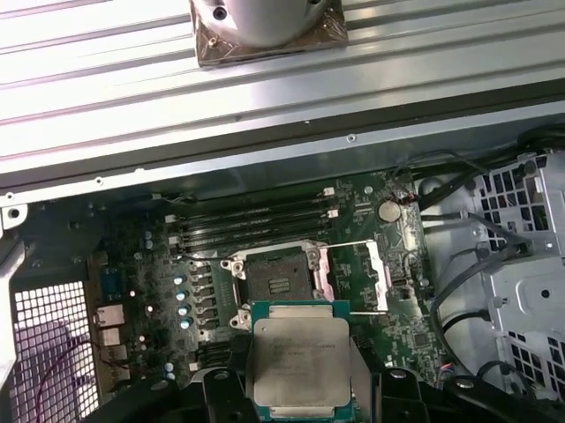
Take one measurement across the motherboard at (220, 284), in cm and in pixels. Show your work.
Physical span ≈ 30.1 cm
Opposite edges: (101, 289), (425, 276)
Span in the image = √((425 - 101)² + (289 - 276)²) = 324 px
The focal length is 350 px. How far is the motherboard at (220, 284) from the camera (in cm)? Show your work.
Depth = focal length · physical span / span in the image = 350 · 30.1 / 324 = 32.5 cm
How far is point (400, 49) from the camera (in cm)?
36.5
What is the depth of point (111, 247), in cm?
33.4
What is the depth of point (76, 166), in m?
0.19
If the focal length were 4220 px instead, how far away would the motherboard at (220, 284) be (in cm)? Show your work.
Depth = focal length · physical span / span in the image = 4220 · 30.1 / 324 = 392.0 cm
